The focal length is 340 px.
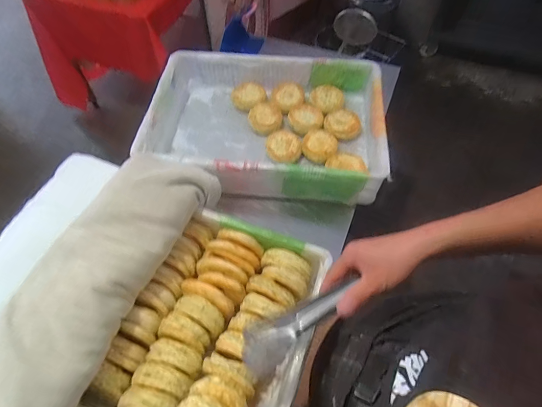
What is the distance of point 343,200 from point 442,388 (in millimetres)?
554

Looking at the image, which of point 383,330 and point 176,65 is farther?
point 176,65

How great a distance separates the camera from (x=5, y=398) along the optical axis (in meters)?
0.456

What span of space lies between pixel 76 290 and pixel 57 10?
165.8 cm

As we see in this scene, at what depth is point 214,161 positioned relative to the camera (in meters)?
0.776

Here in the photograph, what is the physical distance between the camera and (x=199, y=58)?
100.0cm

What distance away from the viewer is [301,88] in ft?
3.335

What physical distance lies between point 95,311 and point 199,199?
279 millimetres

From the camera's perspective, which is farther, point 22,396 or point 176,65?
point 176,65

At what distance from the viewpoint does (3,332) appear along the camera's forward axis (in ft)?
1.633

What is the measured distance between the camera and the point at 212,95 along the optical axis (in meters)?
1.052

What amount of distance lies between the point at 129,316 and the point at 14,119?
7.769 feet

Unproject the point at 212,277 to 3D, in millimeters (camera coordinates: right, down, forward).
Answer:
(-114, 144, 658)

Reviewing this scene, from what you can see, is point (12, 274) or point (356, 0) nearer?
point (12, 274)

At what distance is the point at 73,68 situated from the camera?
1.956m

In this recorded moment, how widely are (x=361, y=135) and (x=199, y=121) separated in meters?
0.469

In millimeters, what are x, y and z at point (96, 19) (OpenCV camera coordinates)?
(-801, -842, 1560)

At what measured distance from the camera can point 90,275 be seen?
547mm

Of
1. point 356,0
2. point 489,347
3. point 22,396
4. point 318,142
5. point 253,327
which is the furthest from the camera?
point 356,0

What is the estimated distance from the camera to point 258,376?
0.582 metres

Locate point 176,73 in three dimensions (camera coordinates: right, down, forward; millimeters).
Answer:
(-274, -375, 985)

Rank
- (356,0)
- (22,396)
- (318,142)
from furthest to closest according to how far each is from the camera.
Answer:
(356,0), (318,142), (22,396)

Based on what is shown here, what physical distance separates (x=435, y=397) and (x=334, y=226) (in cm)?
58.4
